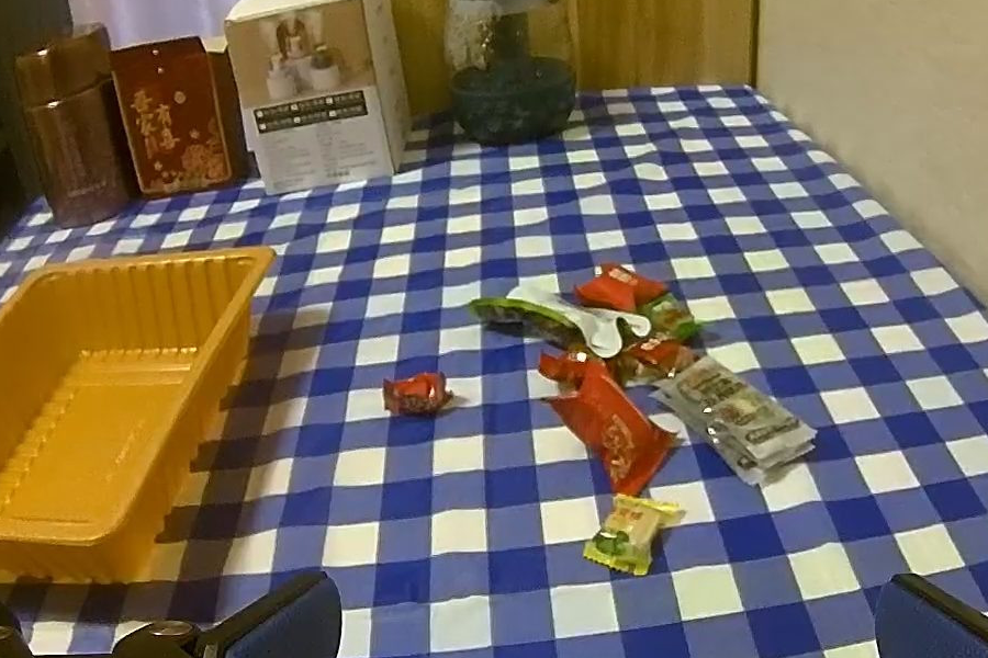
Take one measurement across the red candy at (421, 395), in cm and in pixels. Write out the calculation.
Real size ≈ 4.1 cm
Endpoints: (383, 395), (453, 395)
Size in pixels = 453 - 383 = 70 px
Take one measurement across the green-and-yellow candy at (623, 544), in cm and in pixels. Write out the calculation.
Real size ≈ 4.0 cm
Endpoints: (610, 569), (649, 498)
Size in pixels = √((649 - 610)² + (569 - 498)²) = 81 px
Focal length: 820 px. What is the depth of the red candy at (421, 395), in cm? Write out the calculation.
Depth = focal length · real size / size in pixels = 820 · 4.1 / 70 = 48.0 cm
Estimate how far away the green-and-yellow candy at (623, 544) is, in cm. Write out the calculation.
Depth = focal length · real size / size in pixels = 820 · 4.0 / 81 = 40.5 cm
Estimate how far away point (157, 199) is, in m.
0.750
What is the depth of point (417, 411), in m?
0.468
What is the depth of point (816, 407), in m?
0.456
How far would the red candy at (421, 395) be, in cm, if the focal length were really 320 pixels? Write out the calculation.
Depth = focal length · real size / size in pixels = 320 · 4.1 / 70 = 18.7 cm
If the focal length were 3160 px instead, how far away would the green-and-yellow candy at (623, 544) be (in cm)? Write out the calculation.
Depth = focal length · real size / size in pixels = 3160 · 4.0 / 81 = 156.0 cm
